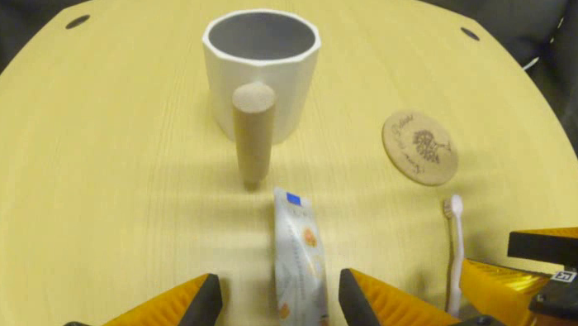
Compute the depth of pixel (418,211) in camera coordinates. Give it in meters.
Somewhere near 0.212 m.
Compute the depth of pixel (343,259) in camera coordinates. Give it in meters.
Somewhere near 0.183 m.
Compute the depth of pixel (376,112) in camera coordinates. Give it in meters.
Somewhere near 0.258 m.
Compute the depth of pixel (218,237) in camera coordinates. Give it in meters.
Somewhere near 0.182 m.
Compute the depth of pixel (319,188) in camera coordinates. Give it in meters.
Somewhere near 0.209 m.
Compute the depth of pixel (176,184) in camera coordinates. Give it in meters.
Somewhere near 0.196 m.
